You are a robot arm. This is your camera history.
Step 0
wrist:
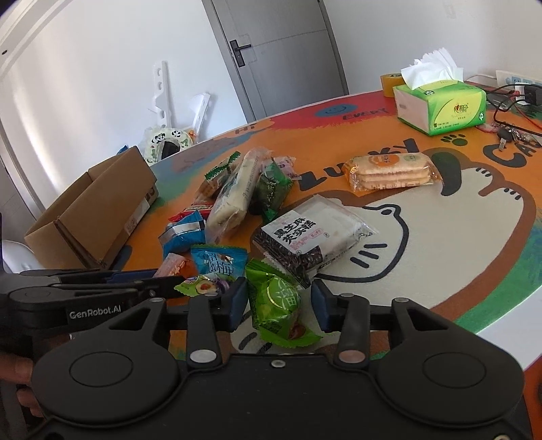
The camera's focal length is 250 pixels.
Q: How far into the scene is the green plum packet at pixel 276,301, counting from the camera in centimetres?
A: about 12.2 centimeters
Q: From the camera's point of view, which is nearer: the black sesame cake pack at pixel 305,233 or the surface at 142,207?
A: the black sesame cake pack at pixel 305,233
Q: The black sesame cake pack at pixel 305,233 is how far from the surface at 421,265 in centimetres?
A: about 8.7 centimeters
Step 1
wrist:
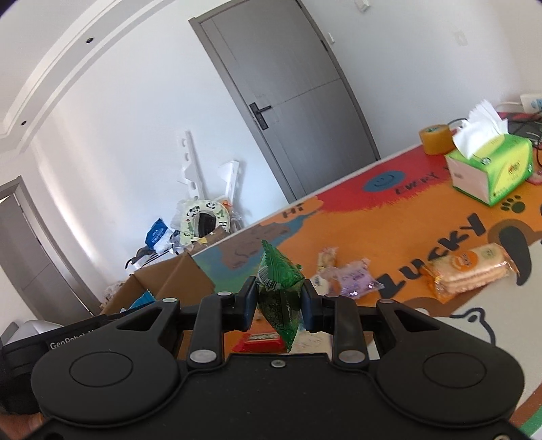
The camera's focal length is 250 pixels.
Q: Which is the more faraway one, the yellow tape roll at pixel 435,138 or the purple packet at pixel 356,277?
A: the yellow tape roll
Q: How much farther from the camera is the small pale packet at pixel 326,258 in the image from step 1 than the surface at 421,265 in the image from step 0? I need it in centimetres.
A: 18.3 centimeters
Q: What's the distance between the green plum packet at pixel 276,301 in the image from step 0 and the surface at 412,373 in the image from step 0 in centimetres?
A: about 8.3 centimeters
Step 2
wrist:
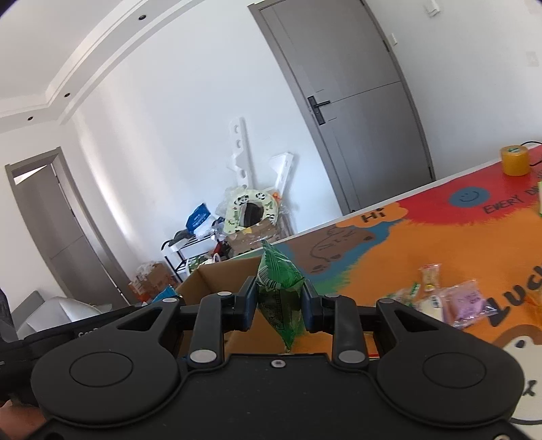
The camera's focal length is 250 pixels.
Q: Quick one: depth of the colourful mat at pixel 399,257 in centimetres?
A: about 36.1 centimeters
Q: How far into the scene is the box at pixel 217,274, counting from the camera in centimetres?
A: about 38.3 centimeters
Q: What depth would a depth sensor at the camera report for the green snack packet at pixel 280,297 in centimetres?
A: about 12.1 centimeters
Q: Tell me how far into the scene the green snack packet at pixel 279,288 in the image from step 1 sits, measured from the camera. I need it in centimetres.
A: about 12.4 centimeters
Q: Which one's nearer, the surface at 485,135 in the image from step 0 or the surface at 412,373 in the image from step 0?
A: the surface at 412,373 in the image from step 0
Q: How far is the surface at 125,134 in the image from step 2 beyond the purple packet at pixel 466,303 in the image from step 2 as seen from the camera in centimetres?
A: about 177.6 centimeters
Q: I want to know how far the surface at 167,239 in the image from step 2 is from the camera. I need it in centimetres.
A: about 236.6 centimeters
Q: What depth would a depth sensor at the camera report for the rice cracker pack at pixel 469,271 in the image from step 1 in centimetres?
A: about 18.3 centimeters
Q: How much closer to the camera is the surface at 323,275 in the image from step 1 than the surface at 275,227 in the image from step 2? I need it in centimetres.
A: 150.2 centimeters
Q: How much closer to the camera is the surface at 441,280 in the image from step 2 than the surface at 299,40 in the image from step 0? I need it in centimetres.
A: 129.1 centimeters
